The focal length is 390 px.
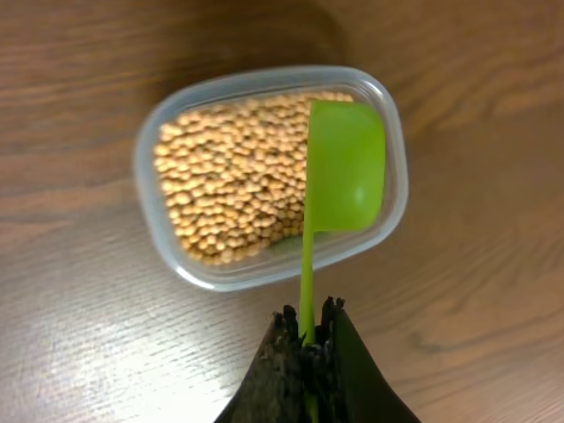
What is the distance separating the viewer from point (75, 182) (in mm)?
259

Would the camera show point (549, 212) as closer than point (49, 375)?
No

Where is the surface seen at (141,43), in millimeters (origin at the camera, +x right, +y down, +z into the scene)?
(-93, -111, 259)

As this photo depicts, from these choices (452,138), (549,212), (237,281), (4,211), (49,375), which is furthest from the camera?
(549,212)

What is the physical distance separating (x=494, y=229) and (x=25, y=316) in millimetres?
397

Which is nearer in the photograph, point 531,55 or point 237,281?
point 237,281

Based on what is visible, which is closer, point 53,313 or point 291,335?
point 291,335

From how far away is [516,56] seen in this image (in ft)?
1.154

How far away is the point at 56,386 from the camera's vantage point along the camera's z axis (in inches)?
10.75

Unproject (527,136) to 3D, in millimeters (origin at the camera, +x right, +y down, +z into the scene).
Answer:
(243, -74, 369)

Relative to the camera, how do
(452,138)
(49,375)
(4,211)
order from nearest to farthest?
(4,211), (49,375), (452,138)

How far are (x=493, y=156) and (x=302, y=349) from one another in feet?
1.147

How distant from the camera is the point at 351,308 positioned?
13.17 inches

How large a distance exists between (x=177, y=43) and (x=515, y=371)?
0.459 m

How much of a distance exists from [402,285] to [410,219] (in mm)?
60

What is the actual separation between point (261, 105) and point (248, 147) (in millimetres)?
26

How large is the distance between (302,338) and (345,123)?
0.220ft

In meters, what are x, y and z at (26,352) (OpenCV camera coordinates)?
(-0.169, 0.094, 0.264)

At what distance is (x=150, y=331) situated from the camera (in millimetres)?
287

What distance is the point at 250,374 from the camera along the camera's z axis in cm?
7.2

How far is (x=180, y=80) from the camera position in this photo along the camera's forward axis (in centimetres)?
26.9

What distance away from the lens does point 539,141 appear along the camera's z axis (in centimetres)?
37.4

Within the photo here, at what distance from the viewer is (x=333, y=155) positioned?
116 mm
